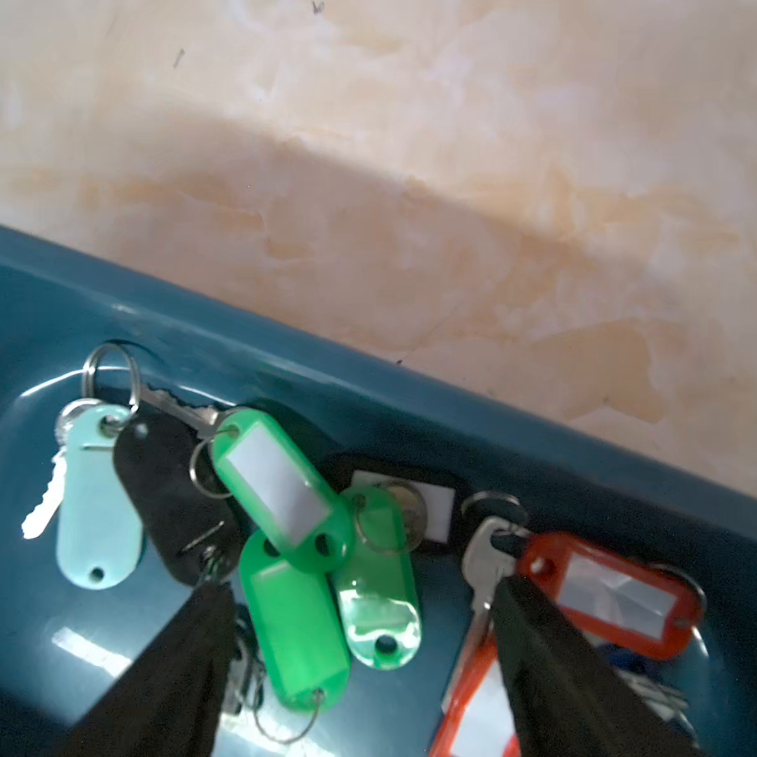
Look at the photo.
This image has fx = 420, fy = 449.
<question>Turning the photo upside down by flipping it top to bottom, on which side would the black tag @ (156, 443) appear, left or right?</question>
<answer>left</answer>
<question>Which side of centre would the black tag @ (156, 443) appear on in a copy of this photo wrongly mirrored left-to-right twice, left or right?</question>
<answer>left</answer>
